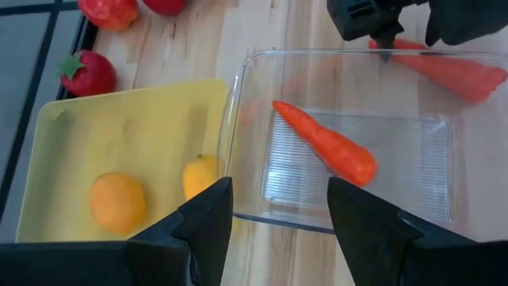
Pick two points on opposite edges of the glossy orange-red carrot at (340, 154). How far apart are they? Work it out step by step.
Physical size ≈ 11.5 cm
Endpoints: (288, 123), (374, 175)
Size in pixels = √((374 − 288)² + (175 − 123)²) = 100 px
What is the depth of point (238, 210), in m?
0.318
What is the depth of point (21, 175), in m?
1.449
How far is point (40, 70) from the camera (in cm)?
159.4
